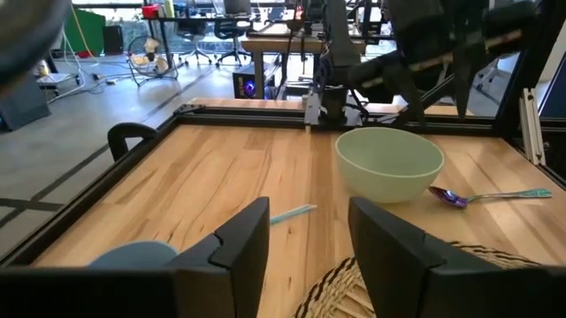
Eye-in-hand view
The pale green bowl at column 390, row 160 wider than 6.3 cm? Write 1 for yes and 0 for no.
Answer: 1
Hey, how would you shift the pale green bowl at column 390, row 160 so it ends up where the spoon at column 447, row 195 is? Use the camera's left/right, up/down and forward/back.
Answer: Right by 6.2 cm, then down by 5.4 cm, then back by 6.6 cm
